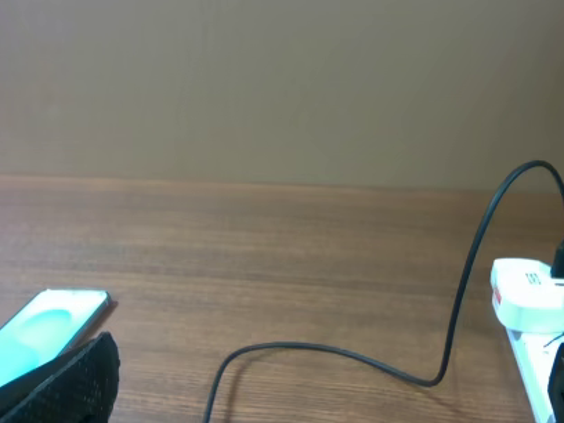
> From the wrist camera view, is the white adapter at (543, 304) on the gripper's left side? Reply YES or NO.
NO
> Find: distance between gripper tips and the phone at (55, 318). Answer in inches. Leave out the unit.
14.6
> What is the projected distance from the fingertips to the white adapter at (543, 304) along the approach direction? Answer in inches. Leave out the unit.
7.7
